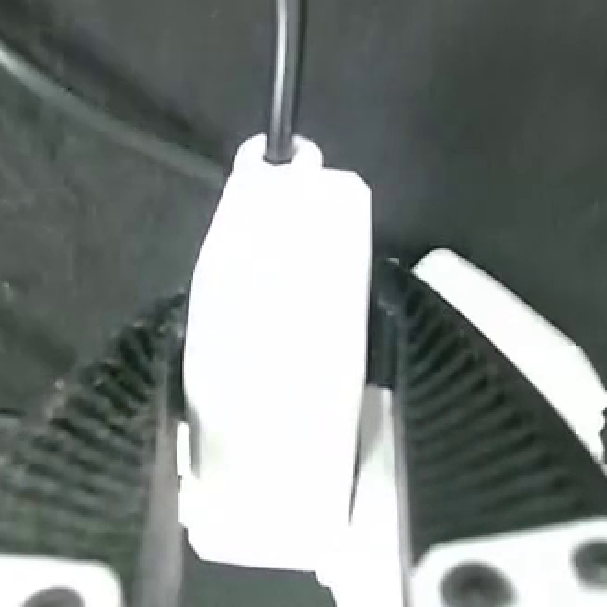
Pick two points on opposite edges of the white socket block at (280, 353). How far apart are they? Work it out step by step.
Physical size: about 2.4 cm
Edges: (184, 349), (366, 357)
Size in pixels = sqrt((366 - 184)^2 + (357 - 349)^2) = 182 px
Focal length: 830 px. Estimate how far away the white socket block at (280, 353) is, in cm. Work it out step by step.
Depth = focal length * physical size / size in pixels = 830 * 2.4 / 182 = 10.9 cm
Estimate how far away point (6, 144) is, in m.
0.167
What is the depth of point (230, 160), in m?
0.172
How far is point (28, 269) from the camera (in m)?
0.179
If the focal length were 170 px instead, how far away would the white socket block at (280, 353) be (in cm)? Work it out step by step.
Depth = focal length * physical size / size in pixels = 170 * 2.4 / 182 = 2.2 cm
